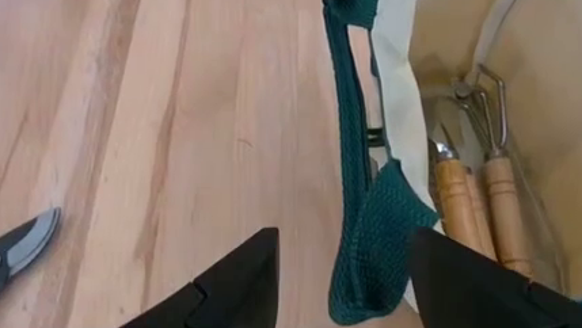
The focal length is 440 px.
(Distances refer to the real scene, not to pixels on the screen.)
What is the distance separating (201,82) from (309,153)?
0.11 meters

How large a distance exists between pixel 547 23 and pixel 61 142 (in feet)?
1.08

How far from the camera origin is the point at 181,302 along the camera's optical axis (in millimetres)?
67

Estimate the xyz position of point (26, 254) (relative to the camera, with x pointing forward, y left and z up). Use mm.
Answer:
(278, 166, -57)

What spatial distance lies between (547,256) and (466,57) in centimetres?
13.8

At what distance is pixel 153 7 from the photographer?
387 mm

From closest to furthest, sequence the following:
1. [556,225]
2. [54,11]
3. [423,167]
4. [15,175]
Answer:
[423,167] → [556,225] → [15,175] → [54,11]

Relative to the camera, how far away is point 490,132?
298mm

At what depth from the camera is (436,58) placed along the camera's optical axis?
298 mm

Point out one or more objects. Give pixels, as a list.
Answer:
- dark green bag handle (360, 213)

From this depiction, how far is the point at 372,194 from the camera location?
14.1cm

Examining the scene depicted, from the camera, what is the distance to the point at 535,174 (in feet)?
0.90

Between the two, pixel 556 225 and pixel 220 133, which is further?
pixel 220 133

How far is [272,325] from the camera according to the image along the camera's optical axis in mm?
93

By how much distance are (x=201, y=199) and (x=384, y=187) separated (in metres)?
0.18

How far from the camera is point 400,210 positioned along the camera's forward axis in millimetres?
138

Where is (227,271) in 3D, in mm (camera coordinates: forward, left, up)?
(79, 11, -19)

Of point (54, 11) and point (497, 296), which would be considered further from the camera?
point (54, 11)
